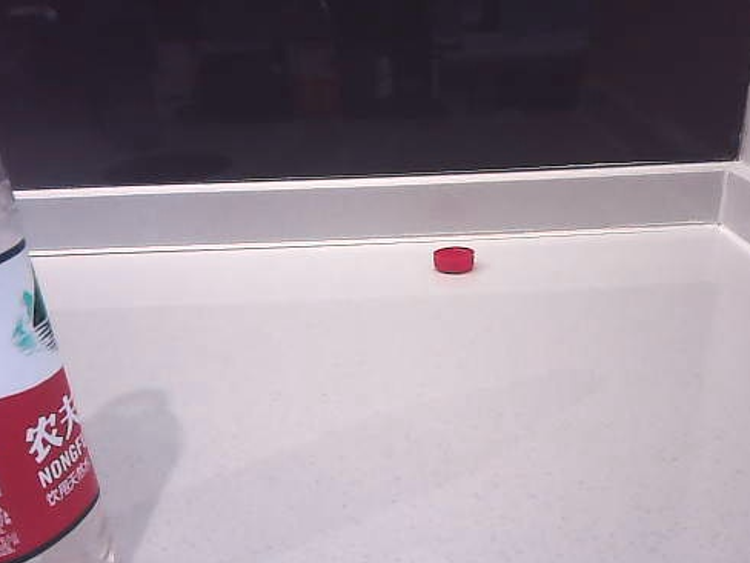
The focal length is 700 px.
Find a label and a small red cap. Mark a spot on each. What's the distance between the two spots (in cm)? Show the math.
Label: at (6, 480), depth: about 20.7 cm
Small red cap: at (454, 260), depth: about 54.4 cm
Gap across the image: about 19.1 cm
Depth gap = 54.4 - 20.7 = 33.7 cm
Straight-line distance = sqrt(gap across the image^2 + depth gap^2) = sqrt(19.1^2 + 33.7^2) = 38.7 cm
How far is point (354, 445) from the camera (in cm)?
33.5
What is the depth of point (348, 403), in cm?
37.1
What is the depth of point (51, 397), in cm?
21.7
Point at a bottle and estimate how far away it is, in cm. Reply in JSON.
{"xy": [13, 562], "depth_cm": 21.6}
